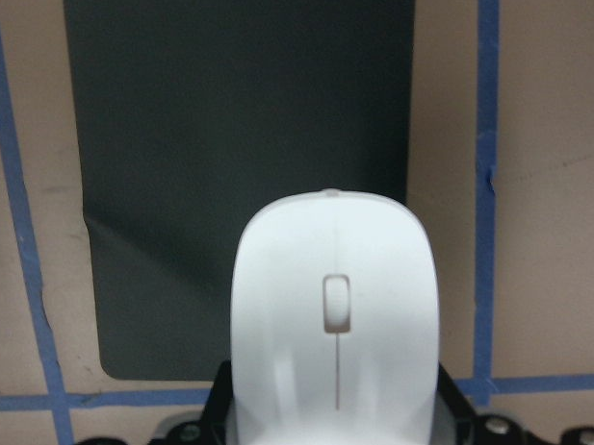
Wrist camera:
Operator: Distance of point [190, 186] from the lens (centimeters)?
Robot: The z-distance from the camera to point [190, 186] is 22.6 centimeters.
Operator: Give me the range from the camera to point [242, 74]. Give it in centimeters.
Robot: Measured from the camera, point [242, 74] is 21.5 centimeters away.
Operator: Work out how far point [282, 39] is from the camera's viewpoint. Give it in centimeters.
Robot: Point [282, 39] has a depth from the camera of 21.2 centimeters.
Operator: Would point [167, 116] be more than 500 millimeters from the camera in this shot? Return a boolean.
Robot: false
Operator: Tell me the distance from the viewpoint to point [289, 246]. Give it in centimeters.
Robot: Along the camera's viewing axis, point [289, 246] is 13.0 centimeters out.
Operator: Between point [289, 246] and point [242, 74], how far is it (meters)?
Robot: A string stretched from point [242, 74] to point [289, 246] would measure 0.118 meters.
